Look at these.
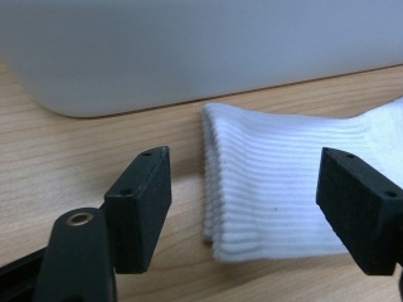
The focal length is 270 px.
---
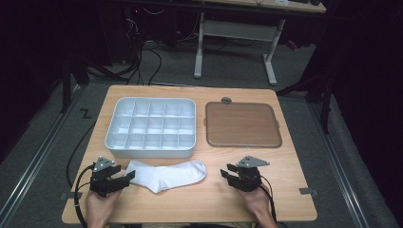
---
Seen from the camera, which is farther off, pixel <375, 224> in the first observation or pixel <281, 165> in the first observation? pixel <281, 165> in the first observation
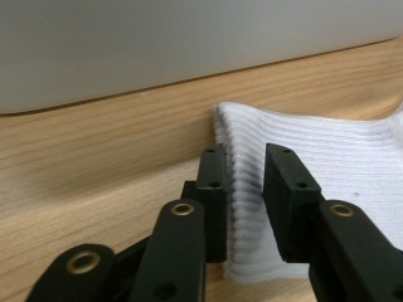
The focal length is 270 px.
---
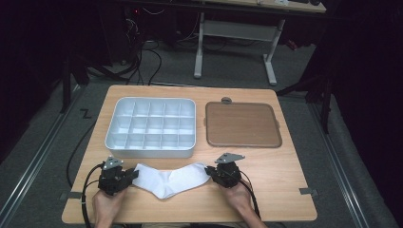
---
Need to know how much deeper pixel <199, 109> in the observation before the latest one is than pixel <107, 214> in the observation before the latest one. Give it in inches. 1.6
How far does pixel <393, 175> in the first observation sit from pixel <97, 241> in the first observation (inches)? 10.0
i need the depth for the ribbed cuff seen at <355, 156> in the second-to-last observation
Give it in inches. 7.4
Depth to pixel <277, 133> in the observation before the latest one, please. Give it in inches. 7.0
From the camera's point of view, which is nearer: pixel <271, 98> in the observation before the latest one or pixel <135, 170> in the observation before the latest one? pixel <135, 170> in the observation before the latest one
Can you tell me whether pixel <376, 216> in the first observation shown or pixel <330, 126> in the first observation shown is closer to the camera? pixel <376, 216> in the first observation shown
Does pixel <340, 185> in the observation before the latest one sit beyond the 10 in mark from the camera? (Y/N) N
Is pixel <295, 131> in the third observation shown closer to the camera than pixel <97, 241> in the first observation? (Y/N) N
